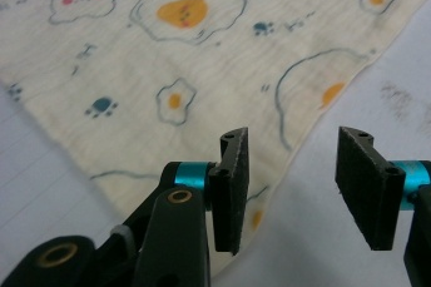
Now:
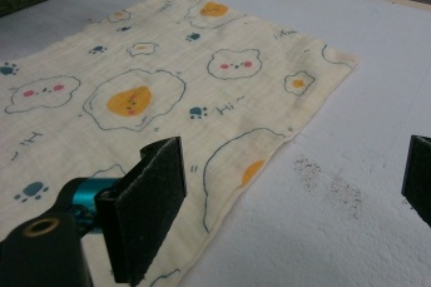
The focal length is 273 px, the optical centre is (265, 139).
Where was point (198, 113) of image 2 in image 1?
[264, 29]
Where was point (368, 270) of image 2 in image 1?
out of view
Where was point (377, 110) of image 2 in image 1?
out of view
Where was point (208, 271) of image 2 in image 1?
[297, 194]
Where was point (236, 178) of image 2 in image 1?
[316, 101]
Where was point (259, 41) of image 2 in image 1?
out of view
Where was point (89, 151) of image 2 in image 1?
[148, 65]
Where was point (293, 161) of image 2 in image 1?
[379, 86]
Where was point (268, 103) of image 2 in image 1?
[343, 21]
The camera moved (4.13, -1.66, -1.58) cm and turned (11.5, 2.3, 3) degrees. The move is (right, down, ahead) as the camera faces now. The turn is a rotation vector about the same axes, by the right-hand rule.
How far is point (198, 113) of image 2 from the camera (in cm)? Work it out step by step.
In image 1: (264, 29)
Lens distortion: small
With the camera's turn undone = (264, 29) rotated by (-11.5, -2.3, -3) degrees = (249, 89)
Shift in x = 249 - 198 = 51 px
Pixels from centre = 249 - 265 = -16 px
Depth = (focal length × move right - pixels from centre × move ahead) / shift = (273 × 4.13 - (-16) × (-1.58)) / 51 = (1127.49 - 25.28) / 51 = 1102.21 / 51 = 21.6 cm
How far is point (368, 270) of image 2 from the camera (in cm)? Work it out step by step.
In image 1: out of view, so can't triangulate
Depth by eye ≈ 13.8 cm
